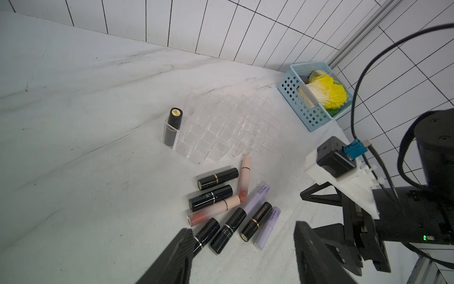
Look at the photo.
Which way could the lavender tube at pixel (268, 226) slide in the image and risk hitting the marble, left or right?
Answer: Left.
Does nudging the marble toward the left edge of the picture mean closing in on the lavender tube sideways?
Answer: No.
